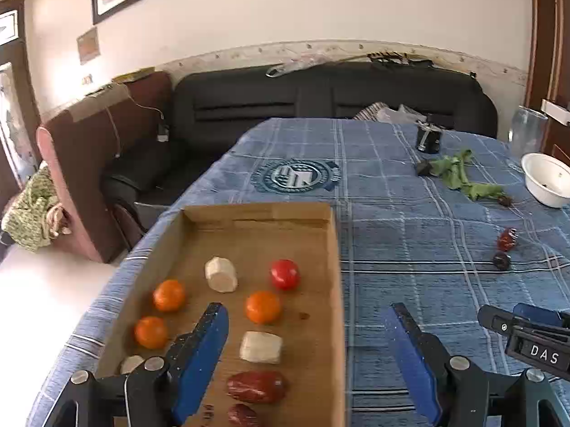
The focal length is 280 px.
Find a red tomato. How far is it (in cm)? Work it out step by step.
Pixel: (284, 272)
Edge pixels: (285, 259), (285, 289)
Size in the image = 289 - 259 = 30 px
Actual size ~ 3.1 cm
Depth = focal length * actual size / size in the image = 280 * 3.1 / 30 = 28.9 cm
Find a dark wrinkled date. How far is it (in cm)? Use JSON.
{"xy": [241, 415], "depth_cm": 16.8}
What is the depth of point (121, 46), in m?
1.413
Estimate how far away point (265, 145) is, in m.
0.586
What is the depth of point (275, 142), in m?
0.601
